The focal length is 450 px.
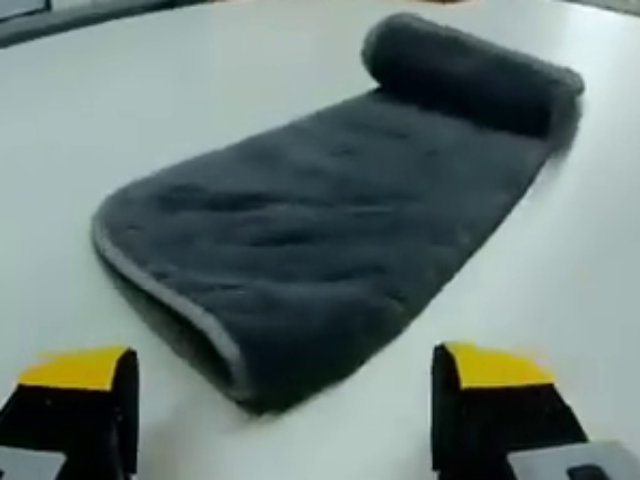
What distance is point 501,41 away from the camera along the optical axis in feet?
2.096

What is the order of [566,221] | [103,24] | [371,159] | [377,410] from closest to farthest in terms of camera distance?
[377,410], [566,221], [371,159], [103,24]

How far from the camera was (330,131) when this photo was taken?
0.988 feet

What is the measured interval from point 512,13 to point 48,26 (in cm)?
209.1

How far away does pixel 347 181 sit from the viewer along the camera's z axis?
0.823 ft

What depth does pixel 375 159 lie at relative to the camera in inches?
10.75

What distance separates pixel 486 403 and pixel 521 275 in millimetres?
126

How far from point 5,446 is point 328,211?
181mm

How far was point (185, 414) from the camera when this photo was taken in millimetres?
142

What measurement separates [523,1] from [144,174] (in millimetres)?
1417

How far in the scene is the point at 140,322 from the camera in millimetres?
176

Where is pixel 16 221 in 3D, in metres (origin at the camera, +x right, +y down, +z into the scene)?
(-0.179, -0.003, 0.227)

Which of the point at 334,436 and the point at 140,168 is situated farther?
the point at 140,168

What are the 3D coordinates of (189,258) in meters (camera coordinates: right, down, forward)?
(-0.055, 0.009, 0.187)

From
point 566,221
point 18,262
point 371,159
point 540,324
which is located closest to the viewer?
point 540,324

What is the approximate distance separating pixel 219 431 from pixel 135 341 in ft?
0.175

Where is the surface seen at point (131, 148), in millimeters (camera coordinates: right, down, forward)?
(-138, -64, 308)

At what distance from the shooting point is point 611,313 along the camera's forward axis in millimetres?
174

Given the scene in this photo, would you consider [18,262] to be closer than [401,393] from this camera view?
No

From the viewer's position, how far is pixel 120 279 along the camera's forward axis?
0.196 m

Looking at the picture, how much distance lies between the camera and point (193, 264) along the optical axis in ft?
0.605

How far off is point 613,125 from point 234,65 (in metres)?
0.421
